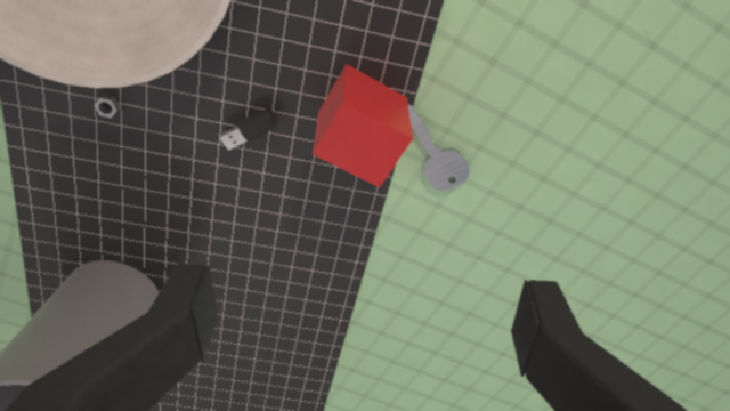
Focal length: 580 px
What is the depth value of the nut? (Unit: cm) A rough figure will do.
29 centimetres

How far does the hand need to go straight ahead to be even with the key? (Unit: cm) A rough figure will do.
16 centimetres

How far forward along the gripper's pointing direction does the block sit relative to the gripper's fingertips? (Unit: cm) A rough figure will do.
12 centimetres

